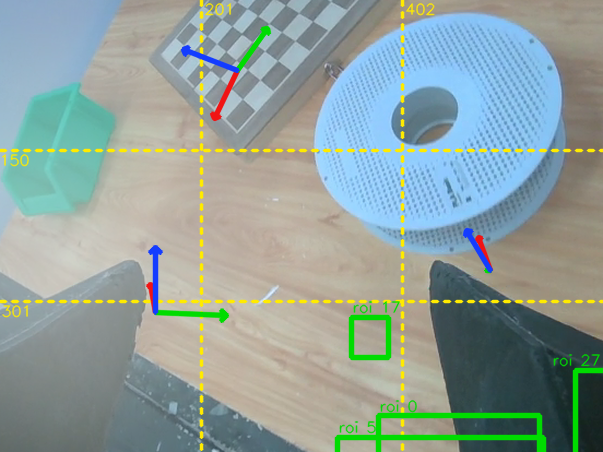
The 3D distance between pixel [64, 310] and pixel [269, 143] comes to forty-five centimetres.
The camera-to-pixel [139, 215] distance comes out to sixty-two centimetres.
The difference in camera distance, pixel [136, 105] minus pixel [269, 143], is seventeen centimetres.
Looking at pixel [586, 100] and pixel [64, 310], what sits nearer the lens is pixel [64, 310].
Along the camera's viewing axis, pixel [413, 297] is forty centimetres out.
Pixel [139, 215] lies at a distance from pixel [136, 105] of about twenty centimetres.
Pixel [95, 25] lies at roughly eighty-six centimetres from the camera.
